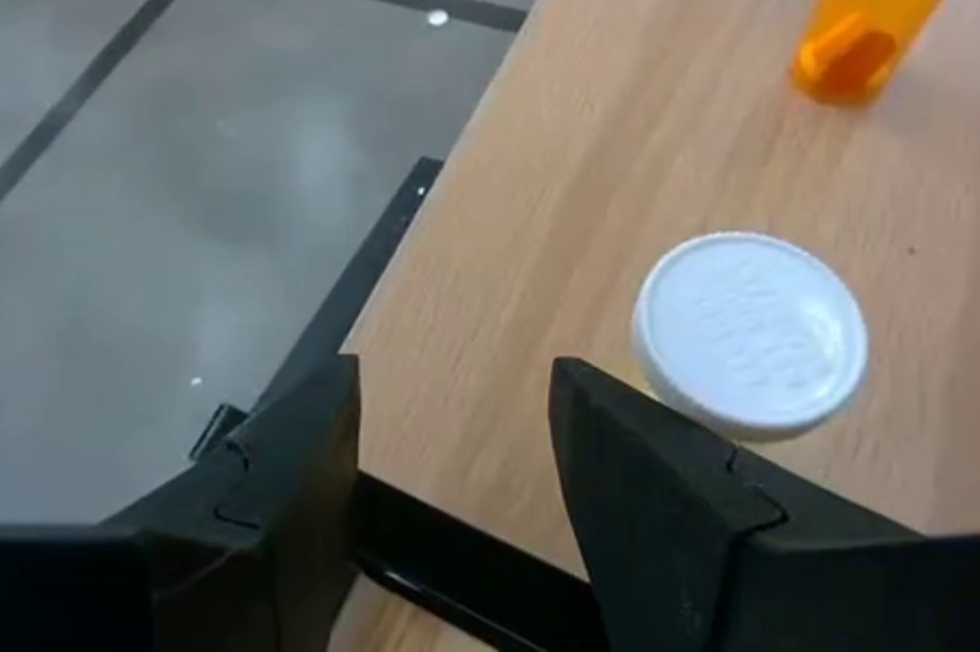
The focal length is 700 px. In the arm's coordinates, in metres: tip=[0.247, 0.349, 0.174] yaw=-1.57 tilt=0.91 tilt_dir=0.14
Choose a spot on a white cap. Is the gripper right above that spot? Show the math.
White cap: at (752, 342)
Going straight down, the gripper lands at: (487, 460)
Error right in the picture ≈ 0.038 m
Error up in the picture ≈ -0.002 m
Picture right, in the arm's axes = (cos(yaw), sin(yaw)) = (cos(-1.57), sin(-1.57)) = (0.001, -1.000)
Picture up, in the arm's axes = (-sin(yaw), cos(yaw)) = (1.000, 0.001)
Move = error right * picture right + error up * picture up = 0.038 * (0.001, -1.000) + (-0.002) * (1.000, 0.001) = (-0.002, -0.038) m
Target = tip + move = (0.247, 0.349) + (-0.002, -0.038) = (0.245, 0.311) m
Distance to move = sqrt((-0.002)^2 + (-0.038)^2) = 0.038 m
Lined up (within 0.02 m)? 0.038 >= 0.02, so no
